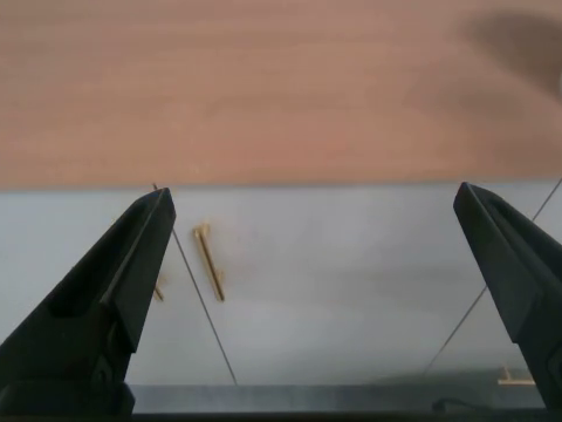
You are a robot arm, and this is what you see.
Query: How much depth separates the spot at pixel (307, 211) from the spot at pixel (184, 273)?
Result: ~4.5 inches
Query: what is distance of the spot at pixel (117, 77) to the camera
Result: ~18.1 inches
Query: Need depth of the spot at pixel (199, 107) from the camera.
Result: ~16.2 inches
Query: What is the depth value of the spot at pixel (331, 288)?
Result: ~21.5 inches
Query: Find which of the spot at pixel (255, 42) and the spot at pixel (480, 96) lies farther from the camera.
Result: the spot at pixel (255, 42)
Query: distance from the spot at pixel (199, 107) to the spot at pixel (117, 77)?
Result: ~5.0 inches
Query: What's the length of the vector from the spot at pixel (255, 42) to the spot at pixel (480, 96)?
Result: ~11.3 inches
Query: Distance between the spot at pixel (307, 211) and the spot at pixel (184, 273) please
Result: ~8.3 inches
